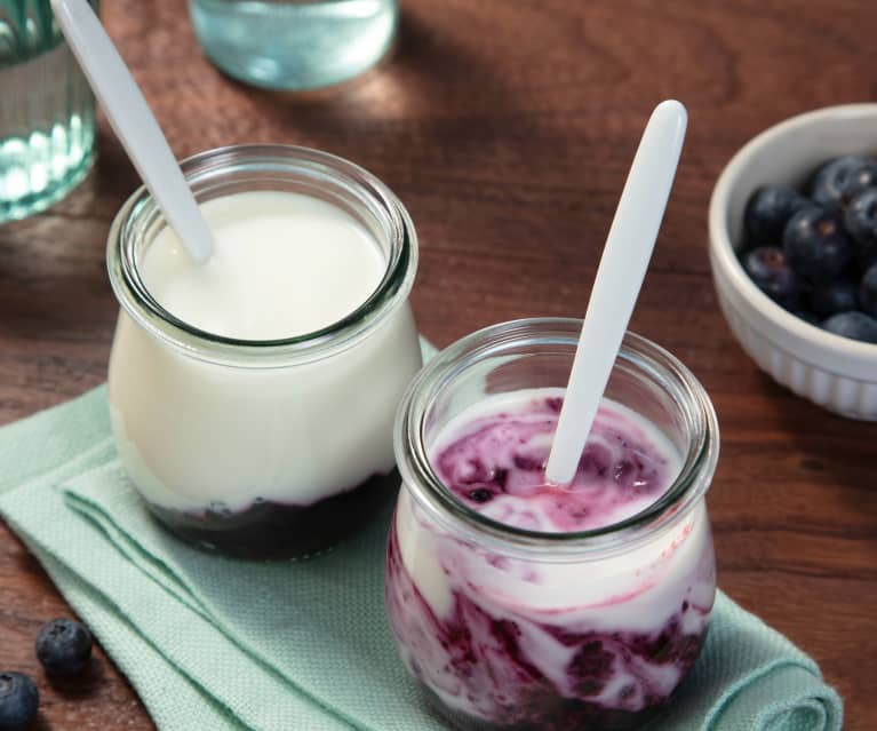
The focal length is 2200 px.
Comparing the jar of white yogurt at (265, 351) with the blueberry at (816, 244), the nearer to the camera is the jar of white yogurt.
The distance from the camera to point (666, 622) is 458 millimeters.
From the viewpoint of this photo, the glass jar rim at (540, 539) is 435 millimeters away.
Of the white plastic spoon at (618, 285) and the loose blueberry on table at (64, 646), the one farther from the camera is the loose blueberry on table.
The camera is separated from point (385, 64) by 697 millimeters.
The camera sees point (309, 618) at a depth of 509 millimeters.
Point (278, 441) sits 486 millimeters from the camera.
